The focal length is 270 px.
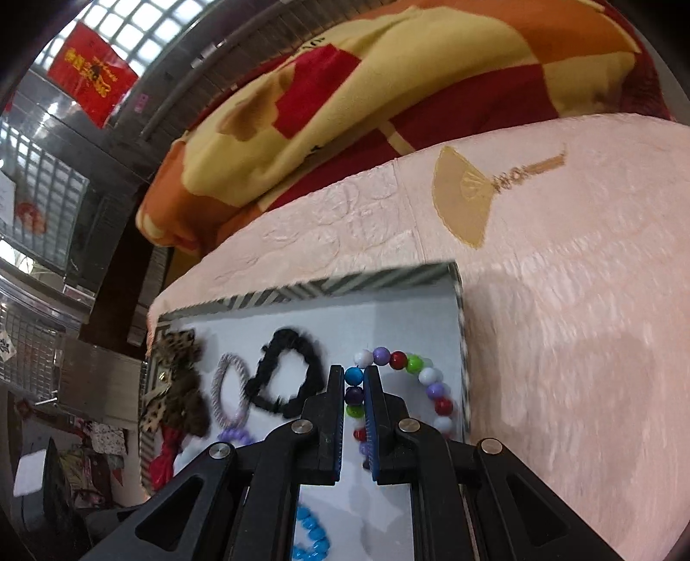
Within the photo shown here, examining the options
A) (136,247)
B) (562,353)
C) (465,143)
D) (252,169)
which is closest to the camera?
(562,353)

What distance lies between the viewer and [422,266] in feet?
0.387

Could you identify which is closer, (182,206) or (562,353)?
(562,353)

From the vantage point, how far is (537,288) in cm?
11.9

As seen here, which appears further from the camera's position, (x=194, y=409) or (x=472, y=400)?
(x=194, y=409)

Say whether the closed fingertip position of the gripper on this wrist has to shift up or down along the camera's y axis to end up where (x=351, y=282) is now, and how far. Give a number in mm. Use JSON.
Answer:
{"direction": "up", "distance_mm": 49}

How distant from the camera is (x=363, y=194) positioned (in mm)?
177

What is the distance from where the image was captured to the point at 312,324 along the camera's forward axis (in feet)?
0.599

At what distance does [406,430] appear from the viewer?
74 mm

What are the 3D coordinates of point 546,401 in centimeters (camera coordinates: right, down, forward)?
(9.9, 4.8, 9.9)

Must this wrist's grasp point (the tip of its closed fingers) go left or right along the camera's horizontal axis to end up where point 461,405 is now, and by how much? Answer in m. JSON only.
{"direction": "right", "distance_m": 0.055}

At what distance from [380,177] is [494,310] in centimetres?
11.7

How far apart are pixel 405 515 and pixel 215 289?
25.9cm

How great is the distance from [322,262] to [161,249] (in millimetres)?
529

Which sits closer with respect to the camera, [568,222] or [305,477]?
[305,477]

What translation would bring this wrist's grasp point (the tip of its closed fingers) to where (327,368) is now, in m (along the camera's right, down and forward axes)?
(-0.014, 0.004, 0.037)

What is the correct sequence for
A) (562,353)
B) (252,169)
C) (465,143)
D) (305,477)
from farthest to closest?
1. (252,169)
2. (465,143)
3. (562,353)
4. (305,477)

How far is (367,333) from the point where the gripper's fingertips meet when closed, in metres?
0.038

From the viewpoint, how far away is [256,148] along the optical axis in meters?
0.180

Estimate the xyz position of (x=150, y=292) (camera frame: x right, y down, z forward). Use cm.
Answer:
(-41.8, -2.7, 44.9)

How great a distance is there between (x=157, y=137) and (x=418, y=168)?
56.0cm

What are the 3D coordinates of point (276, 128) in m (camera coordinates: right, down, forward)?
(-0.056, -0.140, 0.172)

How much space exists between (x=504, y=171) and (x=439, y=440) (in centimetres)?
16.4

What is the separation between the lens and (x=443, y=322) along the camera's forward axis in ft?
0.452

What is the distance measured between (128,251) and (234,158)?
416 mm

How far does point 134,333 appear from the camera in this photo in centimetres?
39.1

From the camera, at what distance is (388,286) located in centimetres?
14.1
